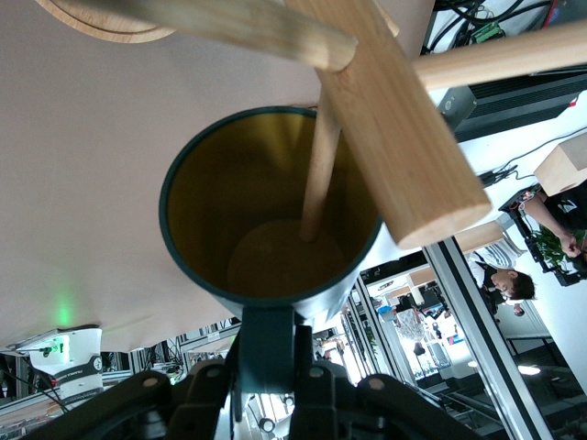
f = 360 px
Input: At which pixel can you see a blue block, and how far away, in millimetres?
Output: I don't see any blue block in this image.
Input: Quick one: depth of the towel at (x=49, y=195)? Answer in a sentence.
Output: I'd need a view that shows the towel, and this one doesn't.
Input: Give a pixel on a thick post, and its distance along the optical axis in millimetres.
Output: (x=404, y=137), 83 millimetres
